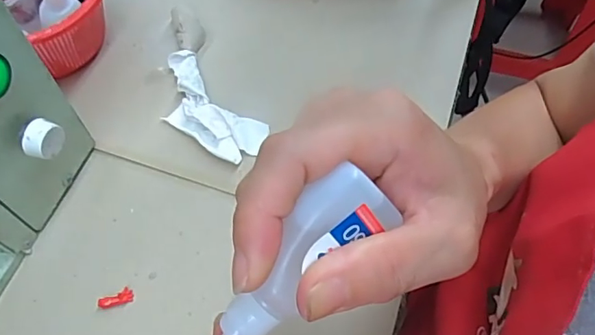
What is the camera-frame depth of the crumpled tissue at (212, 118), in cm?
43.1
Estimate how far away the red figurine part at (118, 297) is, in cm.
35.5
